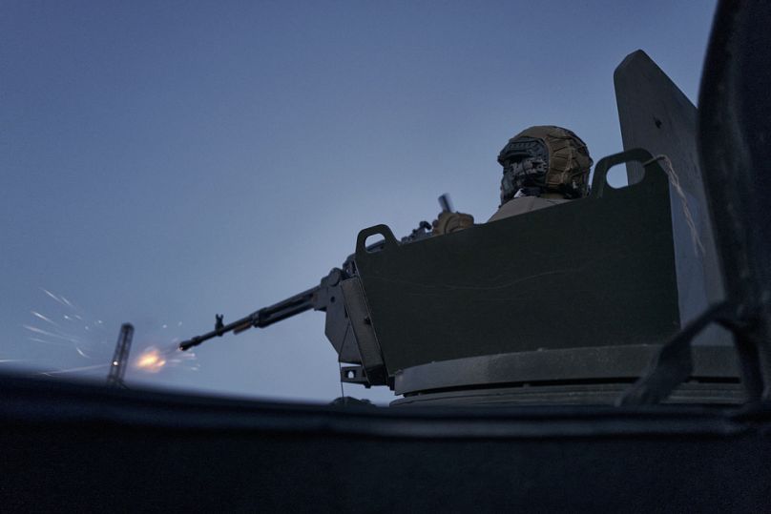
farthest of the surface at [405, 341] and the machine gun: the machine gun
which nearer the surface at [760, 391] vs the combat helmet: the surface at [760, 391]
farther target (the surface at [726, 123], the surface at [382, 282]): the surface at [382, 282]
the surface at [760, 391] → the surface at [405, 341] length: 0.77 m
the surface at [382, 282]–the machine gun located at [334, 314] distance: 0.98 m
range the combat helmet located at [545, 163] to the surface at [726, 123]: 0.77 m
